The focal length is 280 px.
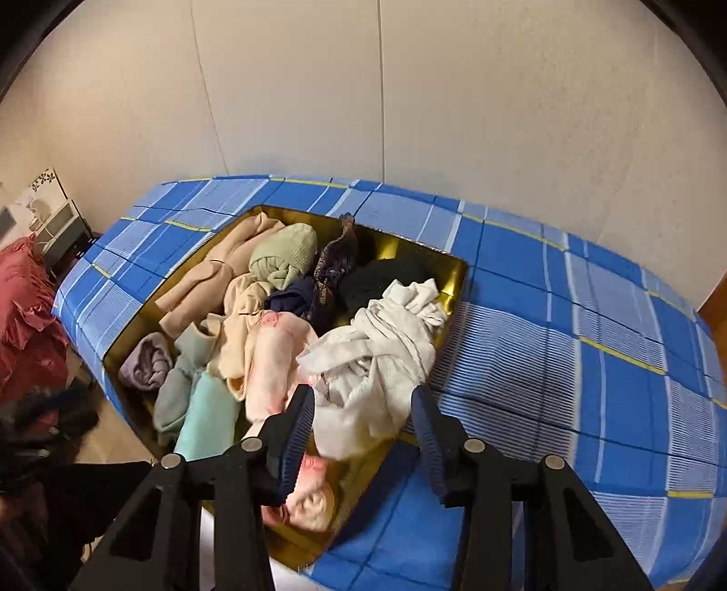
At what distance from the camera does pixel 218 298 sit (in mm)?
258

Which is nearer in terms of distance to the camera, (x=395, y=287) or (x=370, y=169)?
(x=395, y=287)

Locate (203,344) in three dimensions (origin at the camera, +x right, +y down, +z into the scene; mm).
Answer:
(-135, 28, 214)

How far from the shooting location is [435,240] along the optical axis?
1.157 feet

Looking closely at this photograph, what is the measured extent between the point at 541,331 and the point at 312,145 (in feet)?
1.530

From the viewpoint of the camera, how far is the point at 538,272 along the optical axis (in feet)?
1.017

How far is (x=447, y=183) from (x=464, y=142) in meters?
0.081

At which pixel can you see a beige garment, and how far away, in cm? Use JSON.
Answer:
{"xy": [214, 277], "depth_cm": 26.1}

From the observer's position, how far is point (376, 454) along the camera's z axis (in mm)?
185

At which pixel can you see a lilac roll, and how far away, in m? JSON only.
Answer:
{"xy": [148, 362], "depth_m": 0.211}

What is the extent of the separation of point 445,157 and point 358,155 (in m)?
0.148

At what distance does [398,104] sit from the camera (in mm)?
326

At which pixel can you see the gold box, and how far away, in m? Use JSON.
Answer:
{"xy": [455, 282], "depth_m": 0.260}

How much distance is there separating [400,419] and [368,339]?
0.062m

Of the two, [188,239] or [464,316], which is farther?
[188,239]

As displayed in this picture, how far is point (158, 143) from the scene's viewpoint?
1.753ft

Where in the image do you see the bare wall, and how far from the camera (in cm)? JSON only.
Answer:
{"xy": [409, 91], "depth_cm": 30.1}

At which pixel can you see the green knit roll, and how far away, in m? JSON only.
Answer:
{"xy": [284, 257], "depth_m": 0.261}

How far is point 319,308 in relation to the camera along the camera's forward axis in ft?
0.817

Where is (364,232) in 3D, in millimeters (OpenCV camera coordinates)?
(5, -85, 288)

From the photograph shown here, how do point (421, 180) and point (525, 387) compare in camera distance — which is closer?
point (525, 387)

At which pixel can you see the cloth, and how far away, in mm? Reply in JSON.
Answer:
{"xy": [568, 341], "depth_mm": 244}

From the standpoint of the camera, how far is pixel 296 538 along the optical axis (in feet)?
0.461
